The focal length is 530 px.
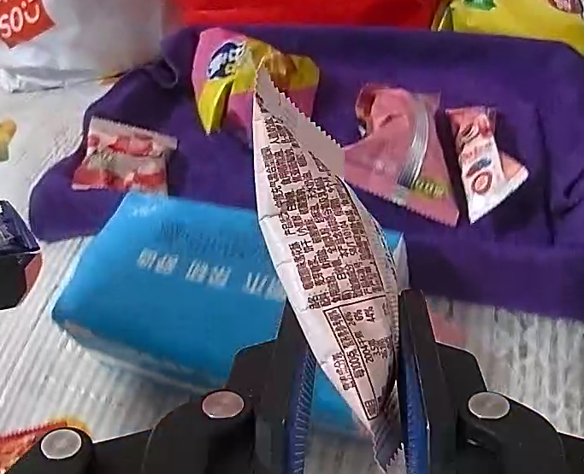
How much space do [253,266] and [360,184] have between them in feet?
0.30

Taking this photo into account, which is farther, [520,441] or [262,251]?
[262,251]

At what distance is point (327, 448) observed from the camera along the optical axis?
0.23 meters

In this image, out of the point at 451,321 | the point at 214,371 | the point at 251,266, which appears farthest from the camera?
the point at 451,321

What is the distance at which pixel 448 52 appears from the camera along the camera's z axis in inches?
14.62

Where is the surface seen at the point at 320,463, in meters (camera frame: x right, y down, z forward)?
(0.011, 0.104, 0.227)

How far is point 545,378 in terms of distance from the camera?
226 millimetres

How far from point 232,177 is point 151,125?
0.322 feet

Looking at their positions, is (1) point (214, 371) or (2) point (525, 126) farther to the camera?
(2) point (525, 126)

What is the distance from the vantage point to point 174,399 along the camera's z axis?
0.26 metres

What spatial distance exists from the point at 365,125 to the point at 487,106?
0.11 metres

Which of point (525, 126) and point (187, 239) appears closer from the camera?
point (187, 239)

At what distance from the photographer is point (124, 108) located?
38.6cm

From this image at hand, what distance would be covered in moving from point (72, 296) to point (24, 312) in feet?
0.35

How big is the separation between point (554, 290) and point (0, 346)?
32.8 centimetres

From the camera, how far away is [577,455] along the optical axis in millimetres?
70

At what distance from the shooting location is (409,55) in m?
0.38

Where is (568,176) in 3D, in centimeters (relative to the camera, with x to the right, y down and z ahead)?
(14.5, -3.0, 25.1)

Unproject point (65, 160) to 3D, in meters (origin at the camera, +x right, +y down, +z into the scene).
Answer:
(-0.163, -0.050, 0.350)

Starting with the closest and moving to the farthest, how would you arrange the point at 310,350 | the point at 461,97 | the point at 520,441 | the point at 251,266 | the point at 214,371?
1. the point at 520,441
2. the point at 310,350
3. the point at 214,371
4. the point at 251,266
5. the point at 461,97

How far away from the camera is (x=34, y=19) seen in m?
0.43

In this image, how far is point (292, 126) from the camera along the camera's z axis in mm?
104

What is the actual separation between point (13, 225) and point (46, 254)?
17.8 centimetres
